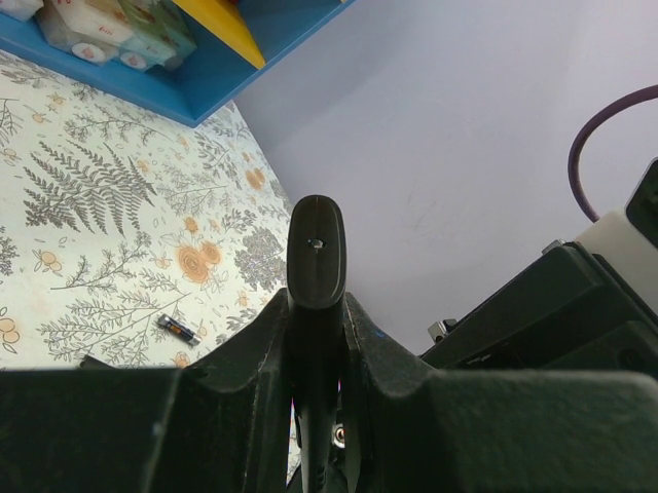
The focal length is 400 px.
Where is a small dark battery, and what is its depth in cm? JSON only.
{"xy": [166, 320], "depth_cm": 34.5}
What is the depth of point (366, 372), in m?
0.07
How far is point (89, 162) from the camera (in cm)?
36.9
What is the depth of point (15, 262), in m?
0.27
